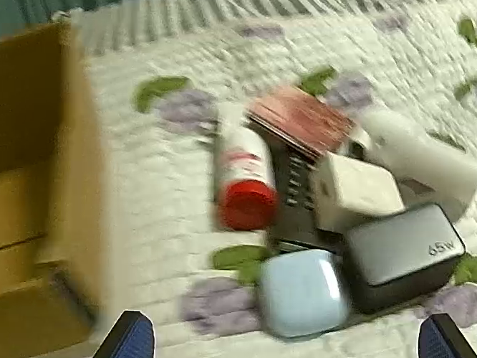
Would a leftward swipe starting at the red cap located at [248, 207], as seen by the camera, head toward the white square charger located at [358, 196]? no
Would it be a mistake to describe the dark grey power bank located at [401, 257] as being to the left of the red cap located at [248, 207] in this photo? yes
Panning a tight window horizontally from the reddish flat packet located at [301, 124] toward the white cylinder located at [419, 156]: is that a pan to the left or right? right
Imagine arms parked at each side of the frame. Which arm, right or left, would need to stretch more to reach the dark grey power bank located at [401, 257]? left
